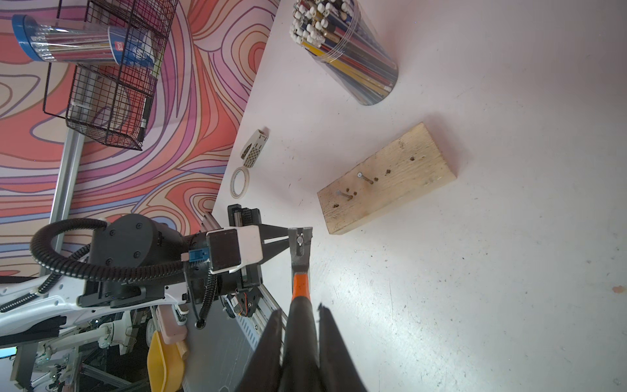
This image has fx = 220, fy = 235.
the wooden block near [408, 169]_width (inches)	3.3
